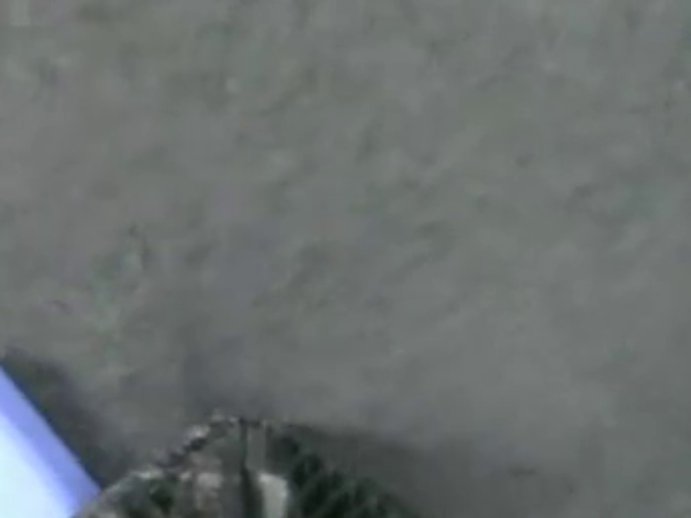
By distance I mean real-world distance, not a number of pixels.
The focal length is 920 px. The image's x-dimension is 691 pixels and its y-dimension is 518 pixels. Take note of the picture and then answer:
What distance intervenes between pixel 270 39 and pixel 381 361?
0.127ft

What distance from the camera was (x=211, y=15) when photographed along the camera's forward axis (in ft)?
0.308

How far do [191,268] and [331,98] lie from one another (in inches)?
0.94

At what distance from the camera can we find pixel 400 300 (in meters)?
0.106

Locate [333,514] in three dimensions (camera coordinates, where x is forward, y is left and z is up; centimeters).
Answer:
(10.6, 0.1, -3.0)

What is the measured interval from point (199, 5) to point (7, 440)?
0.175 ft

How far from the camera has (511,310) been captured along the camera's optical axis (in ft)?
0.356

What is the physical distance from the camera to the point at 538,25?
0.099 metres

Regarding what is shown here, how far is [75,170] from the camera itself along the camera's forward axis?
9.7 centimetres

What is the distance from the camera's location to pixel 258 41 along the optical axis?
0.313ft

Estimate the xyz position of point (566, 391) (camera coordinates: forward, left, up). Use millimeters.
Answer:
(113, -27, -16)

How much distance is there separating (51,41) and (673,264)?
73 mm

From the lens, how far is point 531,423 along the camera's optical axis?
0.374 feet

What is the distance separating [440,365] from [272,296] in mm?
22

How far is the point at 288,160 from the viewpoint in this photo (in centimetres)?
9.9

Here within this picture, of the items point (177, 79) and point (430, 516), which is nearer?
point (177, 79)

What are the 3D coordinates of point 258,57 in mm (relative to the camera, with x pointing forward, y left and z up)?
(96, 9, 21)

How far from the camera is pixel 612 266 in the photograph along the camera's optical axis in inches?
4.28

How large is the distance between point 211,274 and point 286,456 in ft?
0.081
